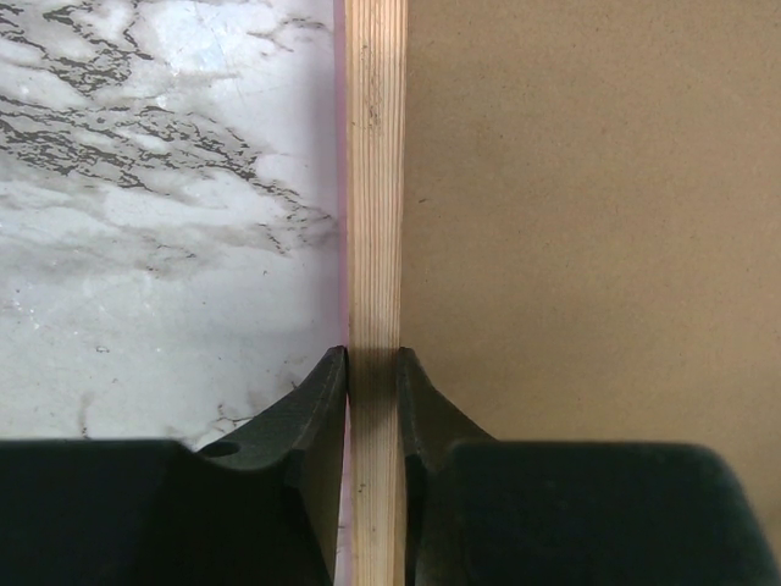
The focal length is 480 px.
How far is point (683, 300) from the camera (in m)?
0.175
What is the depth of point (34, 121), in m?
0.119
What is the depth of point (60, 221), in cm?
12.8
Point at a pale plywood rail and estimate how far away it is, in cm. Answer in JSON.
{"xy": [375, 23], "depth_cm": 12.0}
